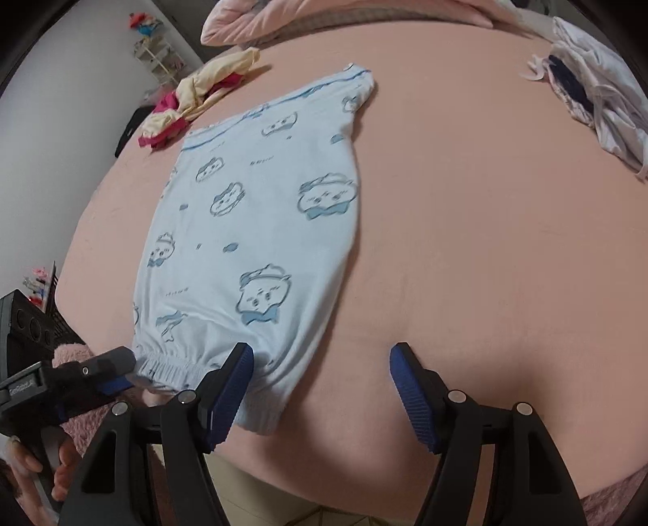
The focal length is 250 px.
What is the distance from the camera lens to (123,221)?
31.3 centimetres

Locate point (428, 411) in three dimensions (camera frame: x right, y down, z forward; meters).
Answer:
(0.032, 0.042, 0.063)

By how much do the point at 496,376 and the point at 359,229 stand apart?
0.329ft

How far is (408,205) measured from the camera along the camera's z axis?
0.411 ft

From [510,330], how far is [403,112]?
17.2 cm

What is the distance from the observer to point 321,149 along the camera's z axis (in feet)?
0.55

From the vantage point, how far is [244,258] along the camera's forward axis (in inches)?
6.00

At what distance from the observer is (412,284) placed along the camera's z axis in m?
0.11

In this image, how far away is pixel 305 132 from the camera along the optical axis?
0.18 m

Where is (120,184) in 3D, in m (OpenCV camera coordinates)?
(-0.509, -0.229, 0.435)

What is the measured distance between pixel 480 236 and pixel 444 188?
3.6 centimetres

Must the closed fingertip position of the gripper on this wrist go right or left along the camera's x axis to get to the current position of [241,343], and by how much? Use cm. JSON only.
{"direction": "left", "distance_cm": 3.9}

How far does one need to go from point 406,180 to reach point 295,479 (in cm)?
17.3

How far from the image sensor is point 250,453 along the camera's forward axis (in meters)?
0.10

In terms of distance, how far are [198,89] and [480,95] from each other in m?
0.51

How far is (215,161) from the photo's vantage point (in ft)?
0.74

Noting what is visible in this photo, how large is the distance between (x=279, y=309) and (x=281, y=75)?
39.3 cm

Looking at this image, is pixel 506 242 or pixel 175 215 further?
pixel 175 215

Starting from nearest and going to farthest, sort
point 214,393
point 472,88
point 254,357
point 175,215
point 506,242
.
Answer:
1. point 214,393
2. point 506,242
3. point 254,357
4. point 472,88
5. point 175,215

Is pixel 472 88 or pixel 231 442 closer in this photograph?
pixel 231 442

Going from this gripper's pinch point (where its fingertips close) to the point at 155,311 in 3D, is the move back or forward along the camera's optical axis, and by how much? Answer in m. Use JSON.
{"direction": "forward", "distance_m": 0.041}

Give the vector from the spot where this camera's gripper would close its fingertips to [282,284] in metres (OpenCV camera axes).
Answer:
(-0.024, -0.032, 0.004)

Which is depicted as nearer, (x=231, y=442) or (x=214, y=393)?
(x=214, y=393)

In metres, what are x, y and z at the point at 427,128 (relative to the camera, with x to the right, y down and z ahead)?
(0.074, -0.105, 0.143)

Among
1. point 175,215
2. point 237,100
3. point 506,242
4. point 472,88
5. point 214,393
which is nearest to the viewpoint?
point 214,393

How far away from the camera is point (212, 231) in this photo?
179 millimetres

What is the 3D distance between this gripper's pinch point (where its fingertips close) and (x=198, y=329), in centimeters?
8.2
